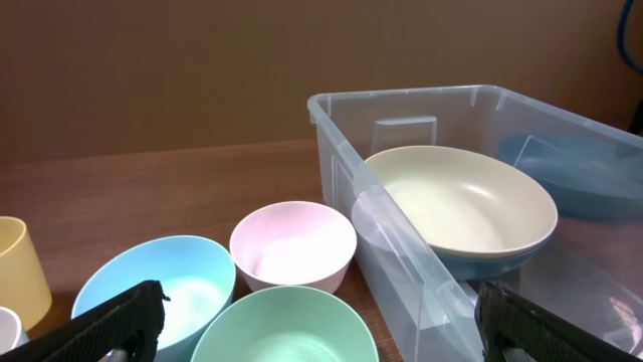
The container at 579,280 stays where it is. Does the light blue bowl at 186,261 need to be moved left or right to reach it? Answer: Right
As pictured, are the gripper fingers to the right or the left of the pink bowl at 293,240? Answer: Right
